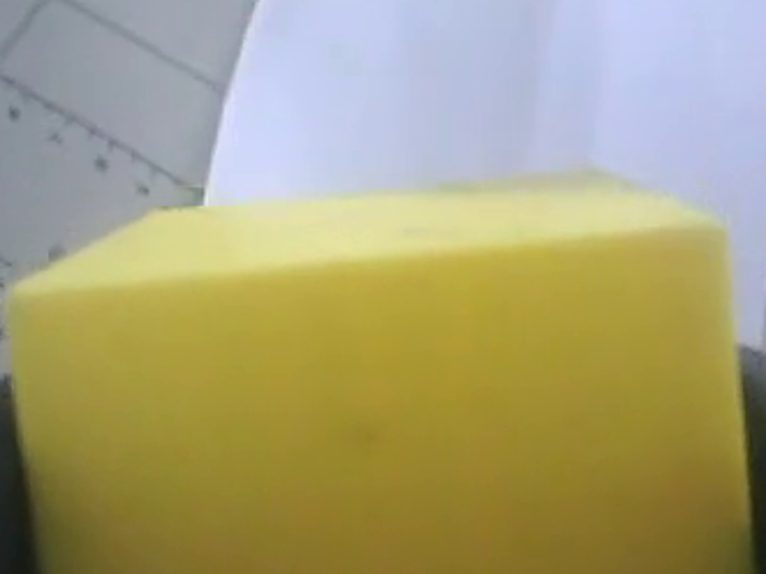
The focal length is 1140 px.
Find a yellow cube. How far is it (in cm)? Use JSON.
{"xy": [380, 473], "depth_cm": 9.7}
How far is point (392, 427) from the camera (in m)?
0.097
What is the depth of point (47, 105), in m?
0.224
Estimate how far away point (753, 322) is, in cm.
20.8
